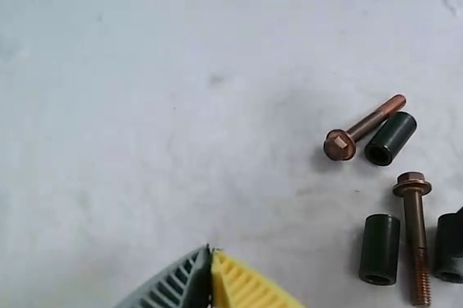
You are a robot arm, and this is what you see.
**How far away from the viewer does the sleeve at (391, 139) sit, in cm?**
approx. 22.3 cm

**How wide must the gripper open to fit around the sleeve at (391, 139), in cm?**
approx. 1.8 cm

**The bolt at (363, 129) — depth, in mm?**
approx. 232 mm

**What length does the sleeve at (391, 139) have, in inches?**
approx. 1.5 in

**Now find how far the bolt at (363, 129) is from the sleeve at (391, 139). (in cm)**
approx. 1.8 cm

